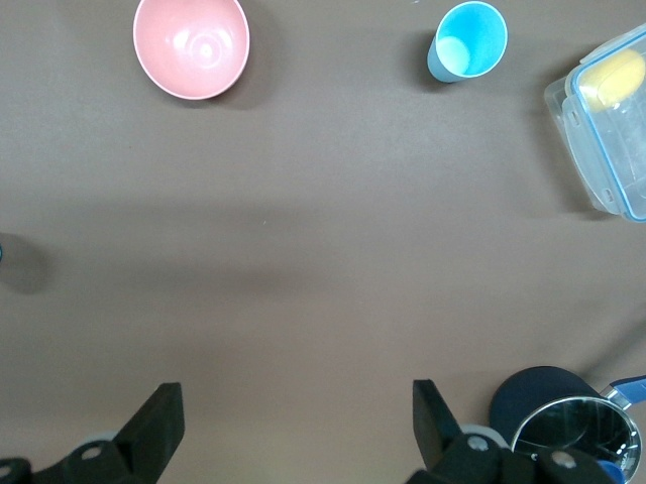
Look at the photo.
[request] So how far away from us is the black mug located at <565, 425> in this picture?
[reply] approx. 53.8 centimeters
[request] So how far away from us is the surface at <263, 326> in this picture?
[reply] approx. 57.0 centimeters
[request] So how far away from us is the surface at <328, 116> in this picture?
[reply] approx. 50.7 centimeters
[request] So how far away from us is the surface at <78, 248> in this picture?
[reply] approx. 55.0 centimeters
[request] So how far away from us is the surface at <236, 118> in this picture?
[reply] approx. 51.0 centimeters
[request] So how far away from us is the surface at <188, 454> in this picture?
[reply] approx. 61.8 centimeters
